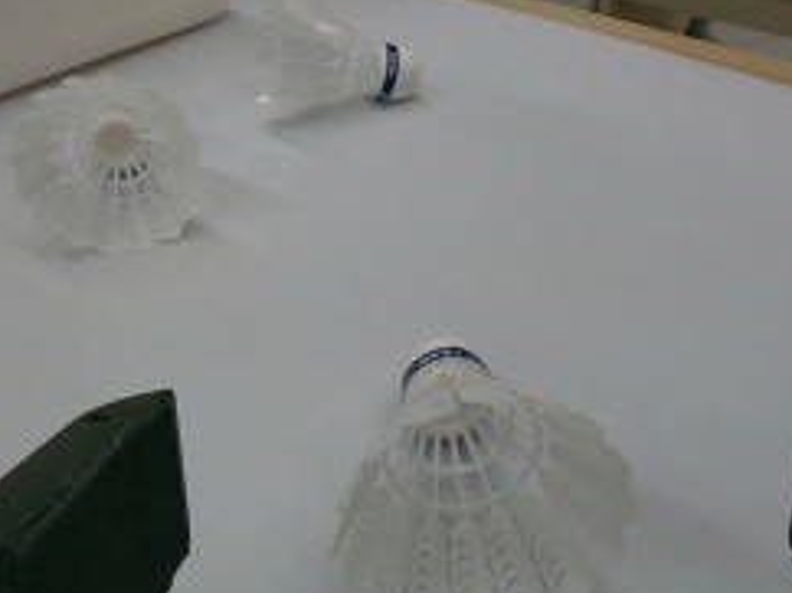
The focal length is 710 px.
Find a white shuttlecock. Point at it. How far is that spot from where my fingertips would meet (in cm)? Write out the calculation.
Where the fingertips would meet: at (480, 417), depth ≈ 11.2 cm
White shuttlecock: at (106, 155), depth ≈ 25.9 cm
Forward = object depth - fingertip depth = 25.9 - 11.2 = 14.7 cm
Right of the fingertips ≈ -12.5 cm
Down from the fingertips ≈ -8.7 cm
Distance = √(forward² + right² + down²) = √(14.7² + (-12.5)² + (-8.7)²) = 21.2 cm
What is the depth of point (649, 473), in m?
0.198
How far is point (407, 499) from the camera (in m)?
0.180
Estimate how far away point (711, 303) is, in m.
0.253
